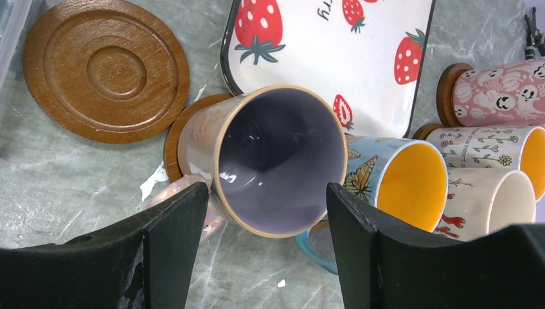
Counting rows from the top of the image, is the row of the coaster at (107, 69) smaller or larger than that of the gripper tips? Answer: smaller
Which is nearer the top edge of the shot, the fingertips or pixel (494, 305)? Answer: the fingertips
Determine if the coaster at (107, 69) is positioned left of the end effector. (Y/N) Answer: Y
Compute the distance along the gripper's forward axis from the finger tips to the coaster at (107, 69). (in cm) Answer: about 10.2 cm
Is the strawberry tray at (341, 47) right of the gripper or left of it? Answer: right
